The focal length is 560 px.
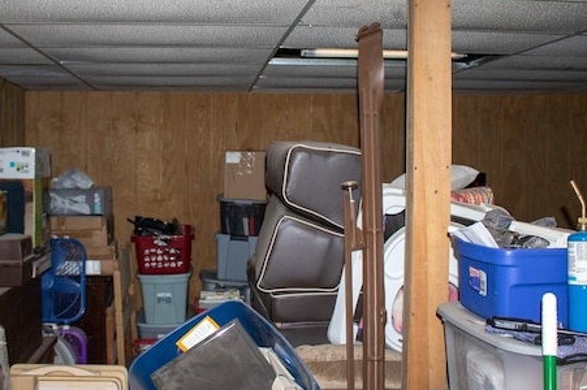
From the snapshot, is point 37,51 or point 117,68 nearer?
point 37,51

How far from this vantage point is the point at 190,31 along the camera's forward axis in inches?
107

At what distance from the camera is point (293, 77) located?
4184mm

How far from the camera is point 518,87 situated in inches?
190

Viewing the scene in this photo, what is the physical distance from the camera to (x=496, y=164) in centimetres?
535

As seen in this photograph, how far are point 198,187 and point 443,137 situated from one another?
10.4 ft

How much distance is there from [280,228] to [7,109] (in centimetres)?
282

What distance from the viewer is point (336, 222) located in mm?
2708

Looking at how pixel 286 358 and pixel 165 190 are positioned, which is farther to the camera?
pixel 165 190

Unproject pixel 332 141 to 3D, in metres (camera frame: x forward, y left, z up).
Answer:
(5.11, -0.35, 0.49)

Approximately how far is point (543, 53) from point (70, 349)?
3.53 meters

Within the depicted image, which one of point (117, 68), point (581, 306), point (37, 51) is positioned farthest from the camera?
point (117, 68)

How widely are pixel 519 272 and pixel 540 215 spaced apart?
13.4 ft

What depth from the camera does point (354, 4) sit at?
7.74 ft

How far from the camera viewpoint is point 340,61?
11.9 feet

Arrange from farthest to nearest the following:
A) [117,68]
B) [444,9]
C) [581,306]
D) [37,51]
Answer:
[117,68]
[37,51]
[444,9]
[581,306]

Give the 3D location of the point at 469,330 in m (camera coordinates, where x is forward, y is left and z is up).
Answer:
(1.70, -0.51, -0.40)

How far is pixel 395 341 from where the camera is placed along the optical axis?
97.2 inches

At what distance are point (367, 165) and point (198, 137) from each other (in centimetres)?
293

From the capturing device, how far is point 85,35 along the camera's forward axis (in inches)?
108

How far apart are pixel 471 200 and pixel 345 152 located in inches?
24.6

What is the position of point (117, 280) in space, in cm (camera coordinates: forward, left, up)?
(410, 132, -64)

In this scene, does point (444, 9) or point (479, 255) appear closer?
point (479, 255)
